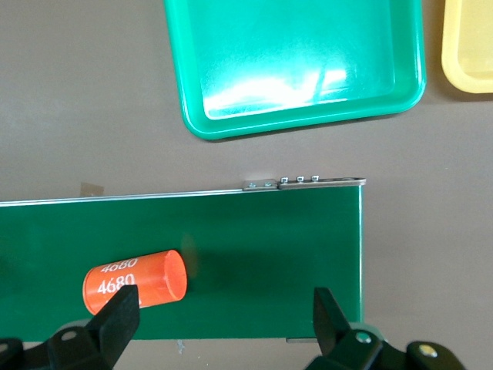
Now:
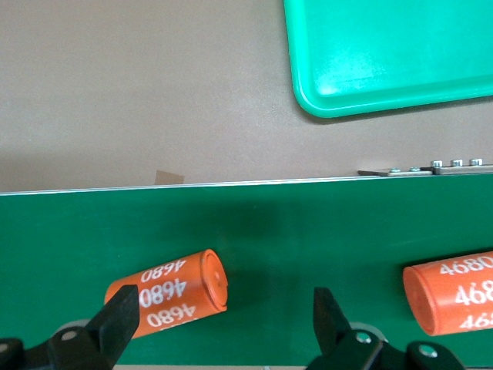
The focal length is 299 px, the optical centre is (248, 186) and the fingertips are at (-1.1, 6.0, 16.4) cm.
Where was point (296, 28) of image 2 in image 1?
[182, 66]
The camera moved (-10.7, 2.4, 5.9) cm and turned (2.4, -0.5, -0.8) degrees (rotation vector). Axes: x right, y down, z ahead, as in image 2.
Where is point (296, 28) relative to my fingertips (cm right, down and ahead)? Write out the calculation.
Same point in image 1: (182, 66)
Lens distortion: small
Corrected for the turn = (182, 66) rotated by (-2.4, 0.5, 0.8) degrees = (187, 80)
Disparity in x = 187 − 296 = -109 px
Pixels from centre = 187 − 248 = -61 px
Depth = (focal length × move right − pixels from centre × move ahead) / disparity = (299 × (-10.7) − (-61) × 5.9) / (-109) = (-3199.3 − (-359.9)) / (-109) = -2839.4 / (-109) = 26.0 cm
Right of the camera ≈ 4.3 cm
Down from the camera ≈ -13.8 cm
Offset = (right, down, depth) − fingertips = (4.3, -13.8, 26.0) − (-1.1, 6.0, 16.4) = (5.4, -19.8, 9.6) cm
Is that point where the fingertips would close? no
